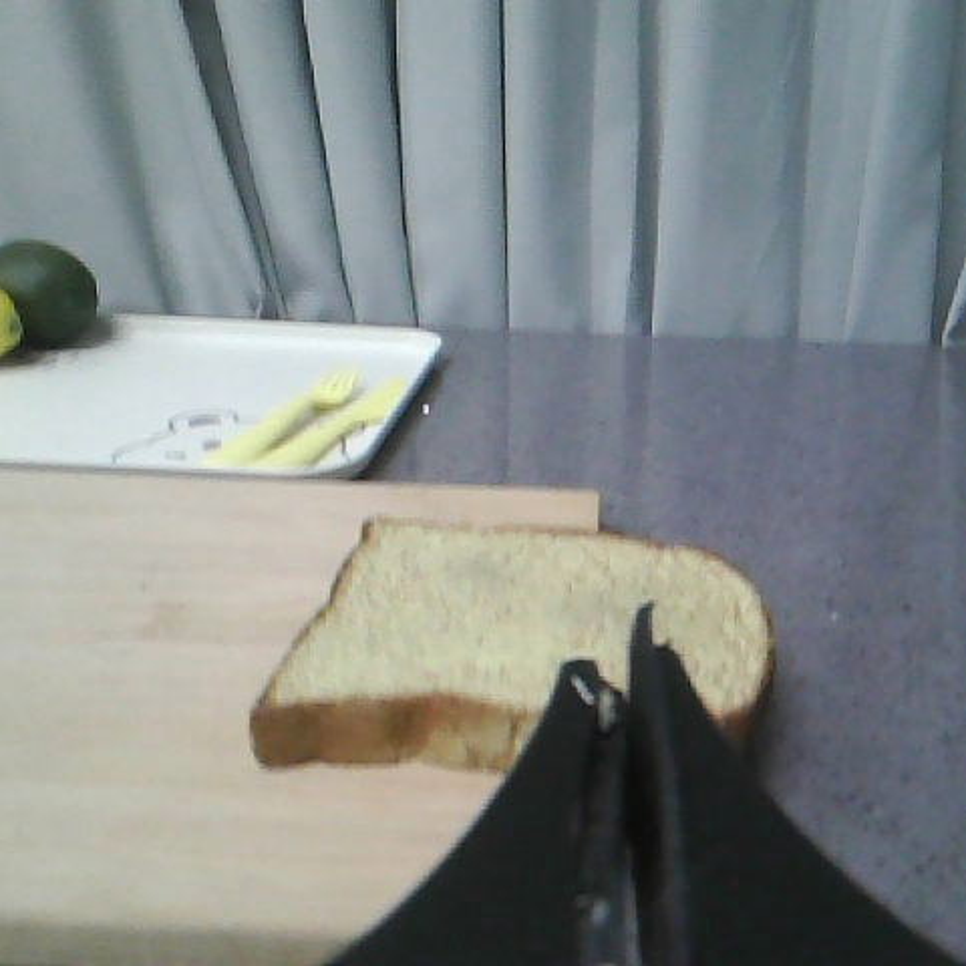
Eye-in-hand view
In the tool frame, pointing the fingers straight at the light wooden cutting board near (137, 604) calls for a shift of 6 inches left and 4 inches down.
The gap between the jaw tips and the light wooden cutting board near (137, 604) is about 11 inches.
